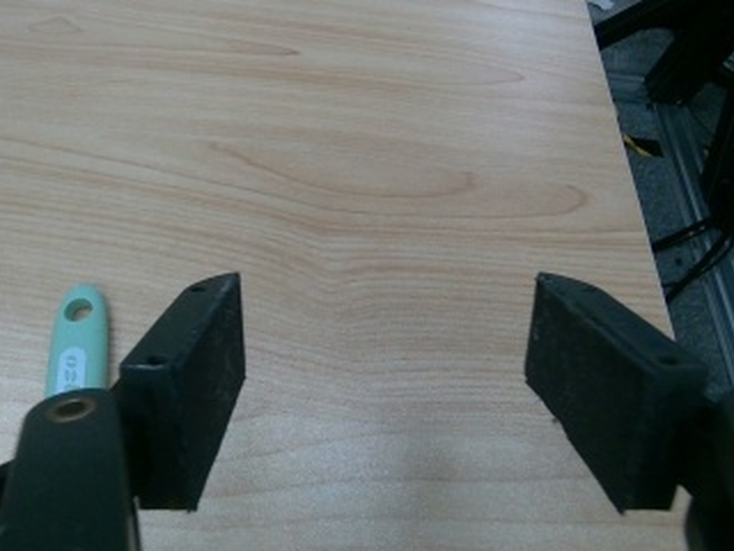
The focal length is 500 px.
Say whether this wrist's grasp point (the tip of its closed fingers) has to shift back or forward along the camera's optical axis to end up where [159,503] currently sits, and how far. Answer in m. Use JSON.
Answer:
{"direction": "back", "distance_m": 0.042}

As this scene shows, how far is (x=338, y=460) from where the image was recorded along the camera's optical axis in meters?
0.134

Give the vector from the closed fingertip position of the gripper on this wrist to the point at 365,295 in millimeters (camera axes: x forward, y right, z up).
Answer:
(47, -4, 0)

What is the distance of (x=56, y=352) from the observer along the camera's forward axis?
133 mm

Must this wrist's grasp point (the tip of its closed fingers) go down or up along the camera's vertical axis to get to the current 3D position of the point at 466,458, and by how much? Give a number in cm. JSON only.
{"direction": "down", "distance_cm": 4.4}

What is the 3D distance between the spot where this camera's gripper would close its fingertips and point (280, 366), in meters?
0.048

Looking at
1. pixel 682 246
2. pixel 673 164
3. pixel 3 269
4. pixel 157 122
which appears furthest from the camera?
pixel 673 164

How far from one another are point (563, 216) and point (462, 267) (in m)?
0.046

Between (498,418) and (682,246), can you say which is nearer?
(498,418)

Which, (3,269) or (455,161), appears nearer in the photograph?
(3,269)

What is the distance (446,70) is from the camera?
21.6cm

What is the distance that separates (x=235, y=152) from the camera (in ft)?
0.597

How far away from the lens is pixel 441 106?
20.5 cm

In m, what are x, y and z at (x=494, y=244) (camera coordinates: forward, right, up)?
(0.175, 0.044, 0.011)

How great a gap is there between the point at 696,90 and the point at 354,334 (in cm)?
107.2

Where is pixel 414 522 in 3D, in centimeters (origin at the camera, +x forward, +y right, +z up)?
(12.9, 1.2, -6.4)

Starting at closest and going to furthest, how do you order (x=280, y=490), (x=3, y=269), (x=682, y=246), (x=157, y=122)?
1. (x=280, y=490)
2. (x=3, y=269)
3. (x=157, y=122)
4. (x=682, y=246)

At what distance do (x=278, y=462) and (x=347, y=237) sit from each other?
0.246ft

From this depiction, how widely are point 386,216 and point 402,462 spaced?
0.267 feet

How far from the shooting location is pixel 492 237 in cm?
17.6

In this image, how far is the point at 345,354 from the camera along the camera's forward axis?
5.87 inches

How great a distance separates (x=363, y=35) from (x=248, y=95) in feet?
0.206

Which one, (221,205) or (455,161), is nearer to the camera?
(221,205)

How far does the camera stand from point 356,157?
18.7 cm

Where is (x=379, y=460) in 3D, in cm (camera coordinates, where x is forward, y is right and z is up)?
(13.6, 0.3, -5.0)

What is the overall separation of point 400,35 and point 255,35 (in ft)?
0.211

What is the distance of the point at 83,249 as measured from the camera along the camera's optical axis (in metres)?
0.156
